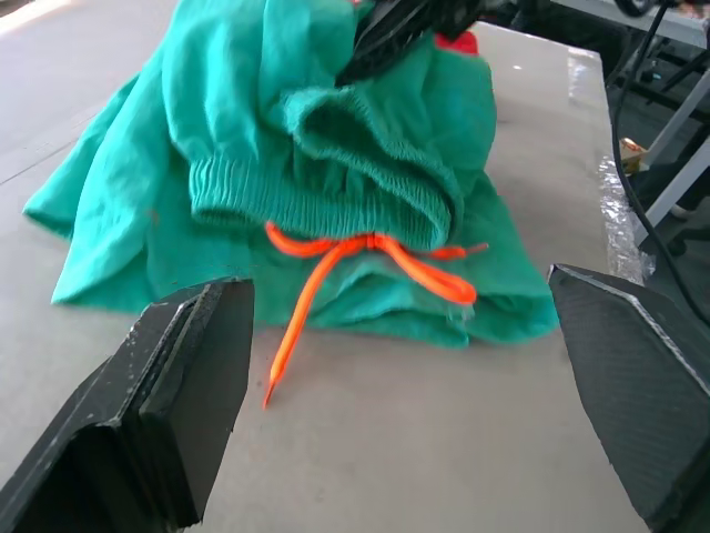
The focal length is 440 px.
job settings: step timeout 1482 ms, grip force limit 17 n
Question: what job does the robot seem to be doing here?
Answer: handling a piece of clothing

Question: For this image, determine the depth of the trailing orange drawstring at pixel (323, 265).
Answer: 19.0 centimetres

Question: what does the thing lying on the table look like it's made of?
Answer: soft fabric with ribbed knit

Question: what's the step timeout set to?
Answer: 1482 ms

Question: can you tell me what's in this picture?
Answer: a bunched-up green garment with a bright orange cord sits on a pale tabletop, with black gripper fingers at both lower corners and another black object over the top of it.

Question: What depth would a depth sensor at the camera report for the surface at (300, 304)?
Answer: 18.3 centimetres

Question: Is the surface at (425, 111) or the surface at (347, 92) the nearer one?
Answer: the surface at (347, 92)

